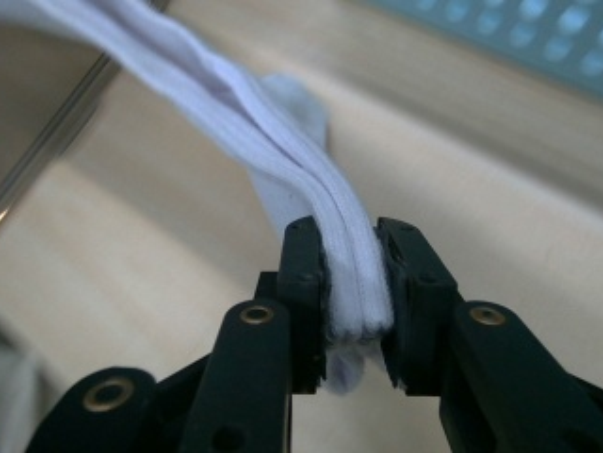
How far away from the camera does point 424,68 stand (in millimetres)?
197

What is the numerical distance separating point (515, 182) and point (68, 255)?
0.220 metres

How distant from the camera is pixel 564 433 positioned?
0.152 ft

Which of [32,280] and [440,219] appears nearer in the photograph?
[440,219]

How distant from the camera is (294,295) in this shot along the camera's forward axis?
0.249ft

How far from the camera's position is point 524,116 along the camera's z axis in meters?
0.180

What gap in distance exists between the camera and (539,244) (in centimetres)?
16.5

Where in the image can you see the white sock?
(227, 93)

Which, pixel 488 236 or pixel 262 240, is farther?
pixel 262 240

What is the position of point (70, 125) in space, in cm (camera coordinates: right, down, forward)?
(-13.2, -5.8, 23.7)

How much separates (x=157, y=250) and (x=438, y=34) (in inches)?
6.88

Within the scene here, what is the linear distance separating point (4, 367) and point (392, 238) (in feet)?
1.038

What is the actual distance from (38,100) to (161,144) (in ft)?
0.305

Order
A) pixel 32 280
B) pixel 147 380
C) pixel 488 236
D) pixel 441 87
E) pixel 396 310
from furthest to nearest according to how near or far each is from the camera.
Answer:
pixel 32 280, pixel 441 87, pixel 488 236, pixel 396 310, pixel 147 380

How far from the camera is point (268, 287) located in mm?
85

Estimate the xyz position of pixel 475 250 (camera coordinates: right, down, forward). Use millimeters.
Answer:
(74, 10, 170)

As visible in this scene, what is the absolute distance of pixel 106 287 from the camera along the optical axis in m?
0.205

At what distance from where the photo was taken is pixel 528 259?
0.164 metres
